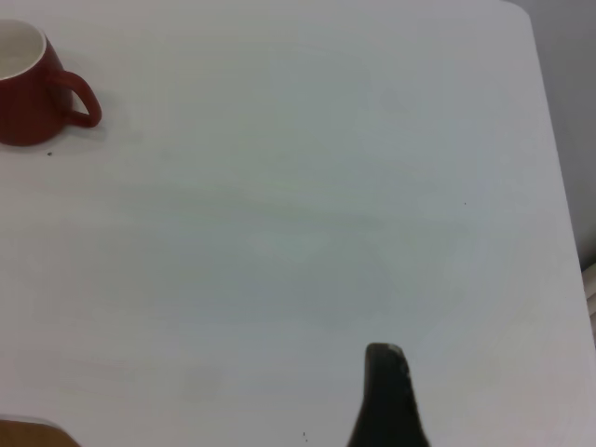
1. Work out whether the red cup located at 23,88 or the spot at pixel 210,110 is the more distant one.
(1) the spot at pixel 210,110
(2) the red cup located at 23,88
1
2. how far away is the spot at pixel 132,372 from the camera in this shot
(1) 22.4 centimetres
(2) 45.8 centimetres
2
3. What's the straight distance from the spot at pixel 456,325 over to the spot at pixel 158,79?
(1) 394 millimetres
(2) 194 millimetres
1
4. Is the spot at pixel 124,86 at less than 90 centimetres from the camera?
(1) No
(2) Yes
2
